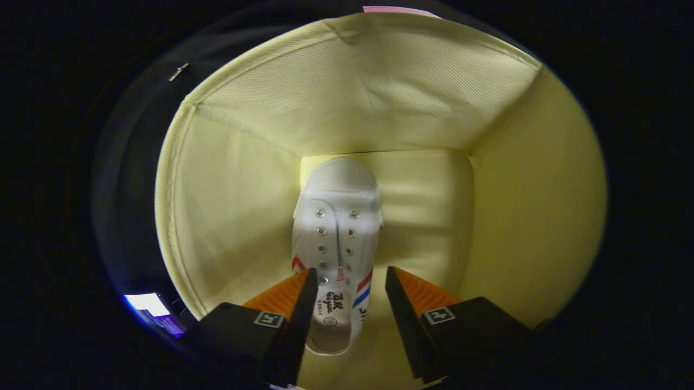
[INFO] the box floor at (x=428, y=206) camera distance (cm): 17.3
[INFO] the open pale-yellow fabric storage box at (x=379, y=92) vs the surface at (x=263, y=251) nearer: open pale-yellow fabric storage box at (x=379, y=92)
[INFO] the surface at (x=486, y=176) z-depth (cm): 12.5
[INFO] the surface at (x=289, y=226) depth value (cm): 18.6
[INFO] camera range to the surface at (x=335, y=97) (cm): 8.2
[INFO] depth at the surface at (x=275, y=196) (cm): 16.4
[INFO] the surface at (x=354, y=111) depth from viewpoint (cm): 9.9
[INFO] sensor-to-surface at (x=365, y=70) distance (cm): 5.8
